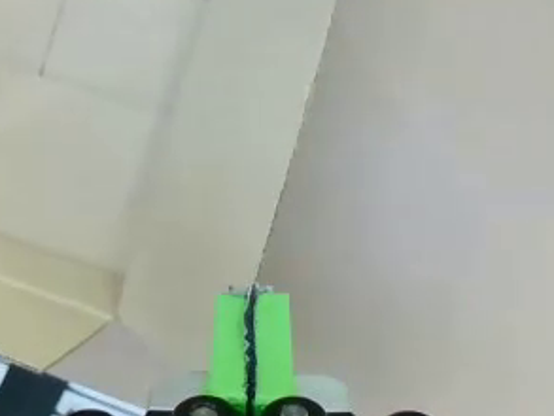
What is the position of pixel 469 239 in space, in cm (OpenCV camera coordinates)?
(14.1, 2.4, 48.6)

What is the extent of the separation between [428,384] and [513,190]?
0.156 meters

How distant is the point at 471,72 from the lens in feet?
1.579

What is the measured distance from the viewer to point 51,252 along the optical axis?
1.589 ft

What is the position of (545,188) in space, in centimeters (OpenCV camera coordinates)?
(20.1, -1.2, 48.5)

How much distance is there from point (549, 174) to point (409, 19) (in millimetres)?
155

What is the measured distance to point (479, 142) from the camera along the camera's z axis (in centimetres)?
48.4

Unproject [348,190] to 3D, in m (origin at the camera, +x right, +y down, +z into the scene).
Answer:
(0.051, -0.012, 0.484)

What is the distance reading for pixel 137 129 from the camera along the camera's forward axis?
1.578ft

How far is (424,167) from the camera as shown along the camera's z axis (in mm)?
484

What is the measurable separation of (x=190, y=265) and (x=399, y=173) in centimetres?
20.1

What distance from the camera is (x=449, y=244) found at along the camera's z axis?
48.6 centimetres

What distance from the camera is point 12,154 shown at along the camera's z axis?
18.91 inches

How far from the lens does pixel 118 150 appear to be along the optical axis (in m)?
0.481

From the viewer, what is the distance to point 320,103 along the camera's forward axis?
1.583 feet

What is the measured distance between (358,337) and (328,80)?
186 millimetres

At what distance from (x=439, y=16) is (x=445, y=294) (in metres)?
0.202

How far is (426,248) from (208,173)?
210mm
